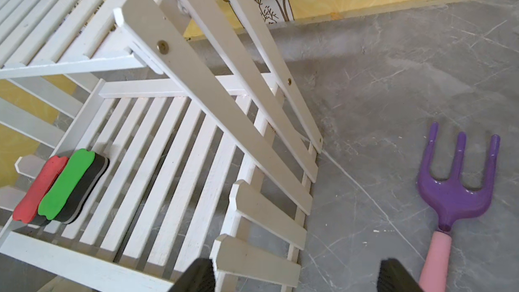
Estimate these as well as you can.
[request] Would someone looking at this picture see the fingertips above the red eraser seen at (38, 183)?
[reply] No.
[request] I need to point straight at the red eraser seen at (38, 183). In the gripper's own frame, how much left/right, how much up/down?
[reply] 0.284m left; 0.118m down.
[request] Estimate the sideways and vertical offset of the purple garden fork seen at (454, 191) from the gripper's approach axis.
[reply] 0.177m right; 0.121m down.
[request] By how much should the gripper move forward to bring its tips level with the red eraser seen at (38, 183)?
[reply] 0.184m.
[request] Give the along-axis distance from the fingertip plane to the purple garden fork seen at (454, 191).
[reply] 0.179m.
